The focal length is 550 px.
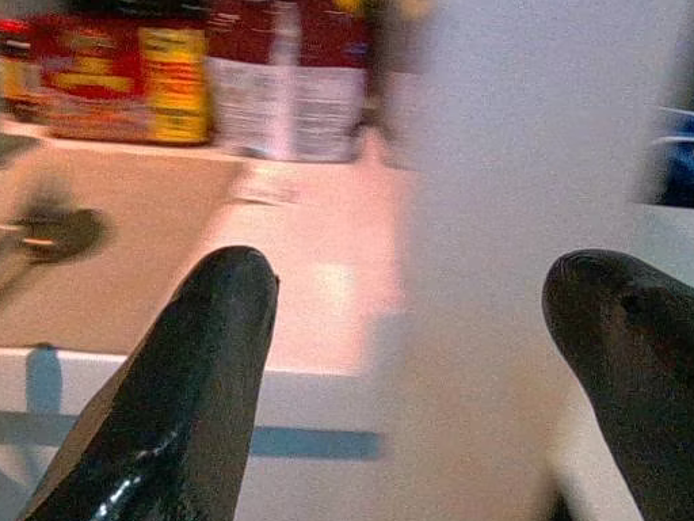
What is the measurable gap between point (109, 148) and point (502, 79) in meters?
0.464

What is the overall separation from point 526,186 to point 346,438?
14.2 cm

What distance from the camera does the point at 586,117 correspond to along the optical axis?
7.45 inches

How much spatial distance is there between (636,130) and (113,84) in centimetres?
50.6

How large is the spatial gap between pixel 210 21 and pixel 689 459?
54.8 cm

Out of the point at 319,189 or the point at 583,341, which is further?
the point at 319,189

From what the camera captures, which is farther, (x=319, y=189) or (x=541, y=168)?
(x=319, y=189)

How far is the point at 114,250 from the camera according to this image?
1.122 ft

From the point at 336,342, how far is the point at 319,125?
312mm

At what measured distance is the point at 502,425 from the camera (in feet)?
0.828

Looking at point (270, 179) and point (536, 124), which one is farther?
point (270, 179)

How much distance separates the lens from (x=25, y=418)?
0.853 feet

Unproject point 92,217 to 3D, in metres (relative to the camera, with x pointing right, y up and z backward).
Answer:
(-0.173, 0.030, -0.381)

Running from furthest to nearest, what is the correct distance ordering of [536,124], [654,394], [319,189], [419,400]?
[319,189] → [419,400] → [536,124] → [654,394]

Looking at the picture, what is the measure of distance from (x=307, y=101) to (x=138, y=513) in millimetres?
499

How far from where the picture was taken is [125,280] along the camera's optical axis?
31.1cm

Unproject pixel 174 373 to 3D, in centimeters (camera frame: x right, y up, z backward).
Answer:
(-2.0, -1.3, -6.5)

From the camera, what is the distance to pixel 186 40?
20.74 inches

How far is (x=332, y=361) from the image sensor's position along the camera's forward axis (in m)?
0.255

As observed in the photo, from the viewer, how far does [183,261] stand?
0.337 meters

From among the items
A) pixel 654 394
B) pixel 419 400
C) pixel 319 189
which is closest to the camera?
pixel 654 394

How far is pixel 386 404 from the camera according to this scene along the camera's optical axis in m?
0.250

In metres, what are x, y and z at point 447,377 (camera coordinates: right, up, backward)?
(0.044, -0.051, -0.242)
